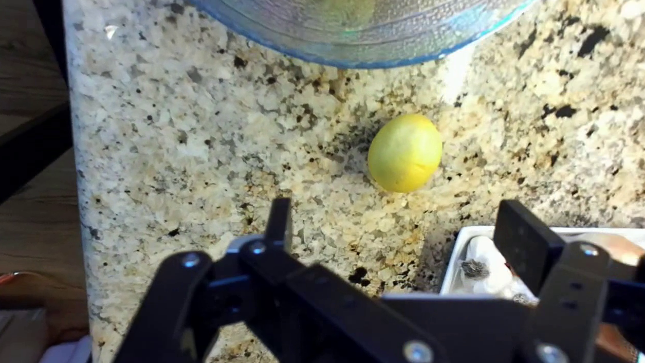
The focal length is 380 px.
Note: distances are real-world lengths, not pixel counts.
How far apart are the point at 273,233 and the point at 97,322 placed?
13.93 inches

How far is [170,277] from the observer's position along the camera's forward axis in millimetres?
99

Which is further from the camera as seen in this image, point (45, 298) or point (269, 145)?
point (45, 298)

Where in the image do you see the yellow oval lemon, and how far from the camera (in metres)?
(405, 152), 0.301 metres

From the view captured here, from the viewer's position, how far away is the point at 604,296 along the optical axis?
0.289 ft

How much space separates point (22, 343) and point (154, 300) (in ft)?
5.65

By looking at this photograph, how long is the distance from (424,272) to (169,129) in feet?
1.00

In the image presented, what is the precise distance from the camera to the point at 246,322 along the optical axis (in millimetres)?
117

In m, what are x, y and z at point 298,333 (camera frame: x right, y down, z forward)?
(-0.006, 0.040, 0.100)

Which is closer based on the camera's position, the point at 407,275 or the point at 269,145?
the point at 269,145

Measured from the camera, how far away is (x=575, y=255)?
11.3 cm

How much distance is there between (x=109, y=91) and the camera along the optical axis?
0.29 metres

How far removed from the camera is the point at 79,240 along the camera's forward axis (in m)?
1.36

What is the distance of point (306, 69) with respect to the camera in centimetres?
31.2

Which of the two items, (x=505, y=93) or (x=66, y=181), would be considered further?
(x=66, y=181)

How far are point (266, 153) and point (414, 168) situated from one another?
0.13m

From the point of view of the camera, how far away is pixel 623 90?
370mm

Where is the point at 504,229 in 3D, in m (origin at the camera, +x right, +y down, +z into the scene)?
(0.074, 0.019, 0.154)
